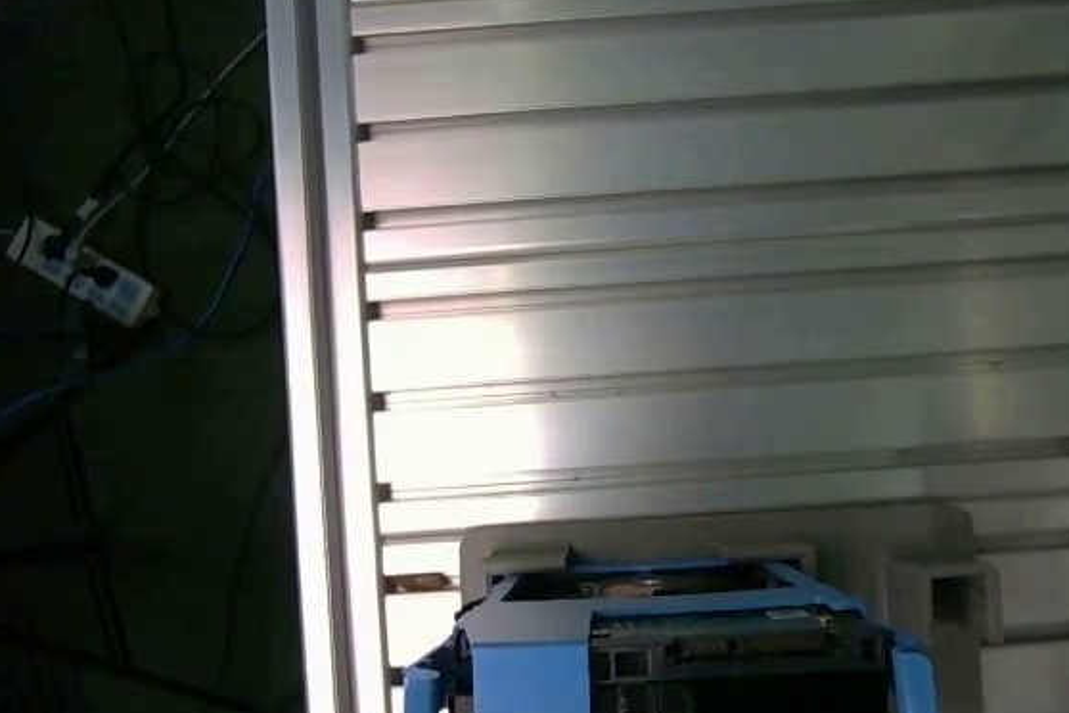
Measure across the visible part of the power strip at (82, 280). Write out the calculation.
Physical size ≈ 7.1 cm
Endpoints: (73, 296), (97, 255)
Size in pixels = √((97 - 73)² + (296 - 255)²) = 48 px
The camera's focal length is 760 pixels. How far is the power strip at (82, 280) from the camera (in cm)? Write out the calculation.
Depth = focal length · physical size / size in pixels = 760 · 7.1 / 48 = 112.4 cm
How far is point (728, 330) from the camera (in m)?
0.329
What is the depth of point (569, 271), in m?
0.330
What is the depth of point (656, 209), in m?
0.331
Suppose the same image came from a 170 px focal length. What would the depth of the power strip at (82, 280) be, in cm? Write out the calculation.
Depth = focal length · physical size / size in pixels = 170 · 7.1 / 48 = 25.1 cm
